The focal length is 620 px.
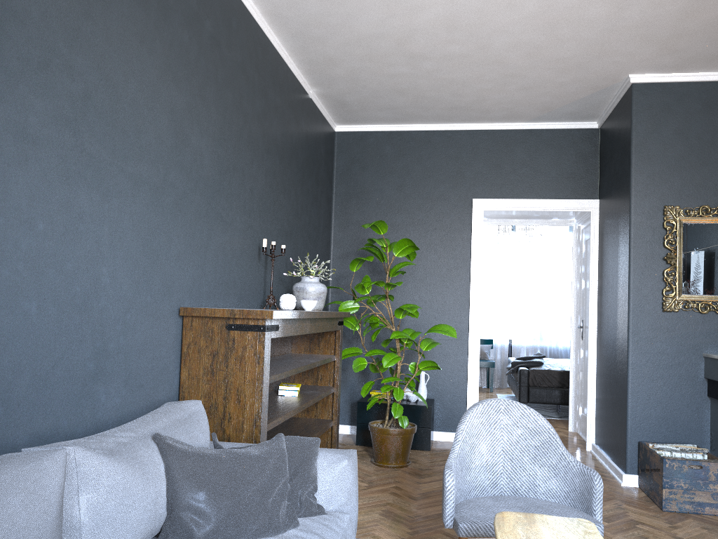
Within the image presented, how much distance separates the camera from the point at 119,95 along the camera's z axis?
7.80 ft

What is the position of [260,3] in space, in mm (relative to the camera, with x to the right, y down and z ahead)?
(-590, -1653, 3724)

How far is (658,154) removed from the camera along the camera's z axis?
4.57m

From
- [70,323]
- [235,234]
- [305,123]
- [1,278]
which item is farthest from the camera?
[305,123]

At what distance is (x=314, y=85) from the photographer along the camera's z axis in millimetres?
5076

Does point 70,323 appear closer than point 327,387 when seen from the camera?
Yes

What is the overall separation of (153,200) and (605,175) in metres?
4.16

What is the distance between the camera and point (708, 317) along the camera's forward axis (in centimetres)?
445

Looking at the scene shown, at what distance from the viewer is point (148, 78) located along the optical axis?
8.47 feet

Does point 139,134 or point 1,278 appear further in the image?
point 139,134

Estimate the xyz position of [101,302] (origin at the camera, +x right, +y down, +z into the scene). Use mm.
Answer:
(-951, 86, 2295)

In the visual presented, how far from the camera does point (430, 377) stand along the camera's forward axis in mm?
5881

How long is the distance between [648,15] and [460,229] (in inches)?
102

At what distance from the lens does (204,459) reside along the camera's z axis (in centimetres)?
201

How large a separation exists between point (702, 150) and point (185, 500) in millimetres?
4309

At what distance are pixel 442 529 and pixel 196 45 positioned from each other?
283 cm

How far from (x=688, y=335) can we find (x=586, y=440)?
1.59m

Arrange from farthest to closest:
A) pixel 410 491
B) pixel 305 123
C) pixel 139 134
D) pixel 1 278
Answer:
pixel 305 123 → pixel 410 491 → pixel 139 134 → pixel 1 278

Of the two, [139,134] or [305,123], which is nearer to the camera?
[139,134]

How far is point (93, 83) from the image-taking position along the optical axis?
2.21 metres

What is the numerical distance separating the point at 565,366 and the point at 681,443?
321cm

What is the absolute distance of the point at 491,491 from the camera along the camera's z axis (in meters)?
2.71

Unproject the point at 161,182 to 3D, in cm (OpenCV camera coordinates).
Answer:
(-86, -42, 272)
